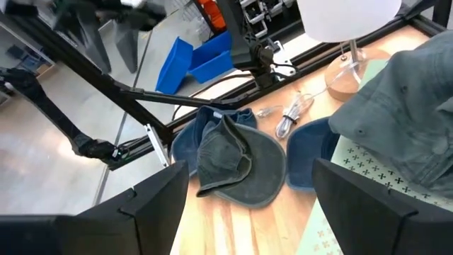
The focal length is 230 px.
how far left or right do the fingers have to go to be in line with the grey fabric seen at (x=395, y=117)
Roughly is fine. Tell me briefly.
Roughly 0.15 m to the right.
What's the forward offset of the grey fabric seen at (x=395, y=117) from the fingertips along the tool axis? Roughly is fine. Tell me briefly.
Approx. 0.11 m.
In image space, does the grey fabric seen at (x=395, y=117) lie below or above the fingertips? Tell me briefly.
The grey fabric seen at (x=395, y=117) appears above the fingertips in the image.
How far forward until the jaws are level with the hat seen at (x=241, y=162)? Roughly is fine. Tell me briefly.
Estimated 0.37 m.
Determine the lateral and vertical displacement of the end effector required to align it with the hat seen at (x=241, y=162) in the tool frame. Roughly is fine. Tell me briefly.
Go 0.02 m to the right and 0.20 m down.
